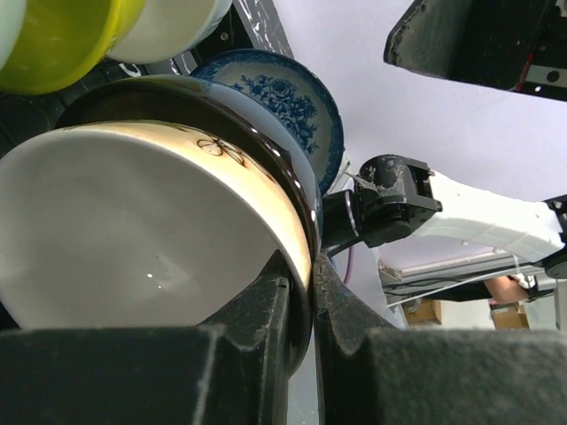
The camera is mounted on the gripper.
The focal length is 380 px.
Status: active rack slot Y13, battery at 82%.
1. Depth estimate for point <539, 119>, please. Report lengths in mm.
roughly 592 millimetres
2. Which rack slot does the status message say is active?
The active rack slot is Y13.
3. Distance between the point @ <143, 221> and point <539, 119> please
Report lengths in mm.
roughly 662 millimetres
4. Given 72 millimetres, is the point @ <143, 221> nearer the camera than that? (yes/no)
no
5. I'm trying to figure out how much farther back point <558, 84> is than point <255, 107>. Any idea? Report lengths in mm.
roughly 47 millimetres
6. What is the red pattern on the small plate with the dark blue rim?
The pattern is blue, and looks floral.
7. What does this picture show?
A dark gripper is at the edge of a cream-coloured bowl or plate among other dishes in a dark rack, with a white and black robot arm in the background.
